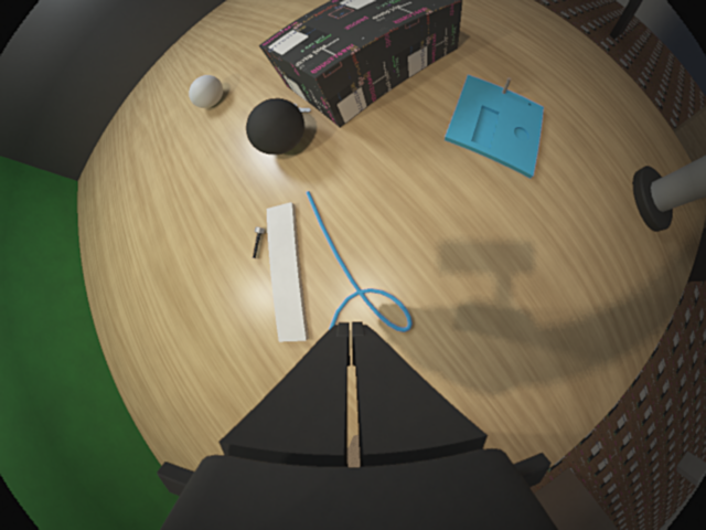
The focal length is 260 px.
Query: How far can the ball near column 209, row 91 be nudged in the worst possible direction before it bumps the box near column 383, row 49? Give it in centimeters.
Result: 11.3
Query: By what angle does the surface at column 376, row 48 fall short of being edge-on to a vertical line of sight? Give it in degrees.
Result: 0
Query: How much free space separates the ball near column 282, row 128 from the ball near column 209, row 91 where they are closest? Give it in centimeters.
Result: 13.6
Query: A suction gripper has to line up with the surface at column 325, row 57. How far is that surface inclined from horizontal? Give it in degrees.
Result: 0
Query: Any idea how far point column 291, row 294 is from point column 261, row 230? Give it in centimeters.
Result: 7.8
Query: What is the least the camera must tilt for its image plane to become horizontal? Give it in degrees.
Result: 13
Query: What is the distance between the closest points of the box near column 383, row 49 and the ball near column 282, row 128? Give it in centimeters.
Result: 2.0
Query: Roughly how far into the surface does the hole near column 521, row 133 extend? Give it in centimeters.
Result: 0.4
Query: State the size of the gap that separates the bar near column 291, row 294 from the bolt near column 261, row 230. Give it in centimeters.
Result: 0.5
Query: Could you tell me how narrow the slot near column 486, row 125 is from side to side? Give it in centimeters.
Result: 2.2
